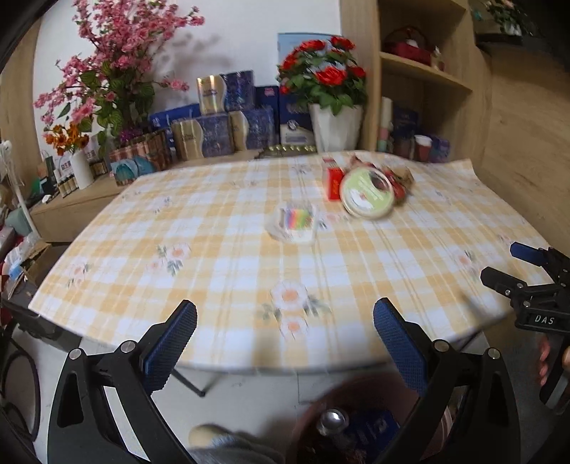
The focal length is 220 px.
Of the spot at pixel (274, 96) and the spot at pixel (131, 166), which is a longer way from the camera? Looks like the spot at pixel (274, 96).
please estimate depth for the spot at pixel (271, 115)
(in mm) Around 740mm.
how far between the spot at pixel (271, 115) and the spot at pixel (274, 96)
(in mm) About 93mm.
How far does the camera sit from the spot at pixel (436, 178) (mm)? The spot at pixel (436, 178) sits about 518mm away.
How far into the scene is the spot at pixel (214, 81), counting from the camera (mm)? It's 627mm away.
